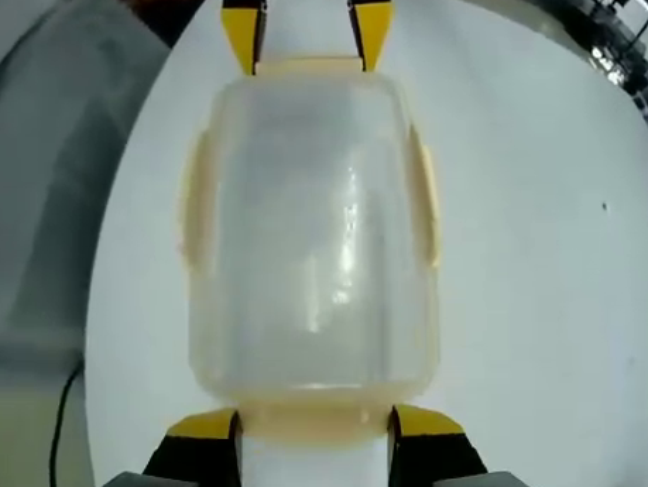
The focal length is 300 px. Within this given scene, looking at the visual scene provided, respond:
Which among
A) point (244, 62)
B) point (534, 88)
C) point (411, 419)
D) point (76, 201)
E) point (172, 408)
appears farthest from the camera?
point (534, 88)

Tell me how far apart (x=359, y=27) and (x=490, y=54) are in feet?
1.244

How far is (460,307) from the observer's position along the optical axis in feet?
0.711

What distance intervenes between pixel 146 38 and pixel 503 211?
1.557 ft

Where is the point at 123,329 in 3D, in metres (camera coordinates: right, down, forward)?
(-0.162, 0.067, 0.194)

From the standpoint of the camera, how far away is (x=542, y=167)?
10.92 inches

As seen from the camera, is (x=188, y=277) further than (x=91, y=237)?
No

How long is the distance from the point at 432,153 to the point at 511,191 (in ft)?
0.305

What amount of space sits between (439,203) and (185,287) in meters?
0.220

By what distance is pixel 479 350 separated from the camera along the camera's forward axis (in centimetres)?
20.6

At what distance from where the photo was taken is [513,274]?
229mm

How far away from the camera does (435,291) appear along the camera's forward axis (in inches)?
8.58

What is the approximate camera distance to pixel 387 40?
0.328 m

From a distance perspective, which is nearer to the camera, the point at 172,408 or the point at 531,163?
the point at 172,408

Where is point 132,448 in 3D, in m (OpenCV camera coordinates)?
(-0.155, 0.163, 0.161)

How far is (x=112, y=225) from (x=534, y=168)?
1.450ft

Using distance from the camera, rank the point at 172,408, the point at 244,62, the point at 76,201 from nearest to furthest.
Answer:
1. the point at 244,62
2. the point at 172,408
3. the point at 76,201

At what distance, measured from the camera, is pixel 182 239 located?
220 millimetres

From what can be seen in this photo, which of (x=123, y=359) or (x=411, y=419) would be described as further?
(x=123, y=359)

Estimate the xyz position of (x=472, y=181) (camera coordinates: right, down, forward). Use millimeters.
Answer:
(141, -61, 257)

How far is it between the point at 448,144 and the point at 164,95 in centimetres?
31.1

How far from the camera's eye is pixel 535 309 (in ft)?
0.721

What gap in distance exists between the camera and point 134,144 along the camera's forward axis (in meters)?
0.252
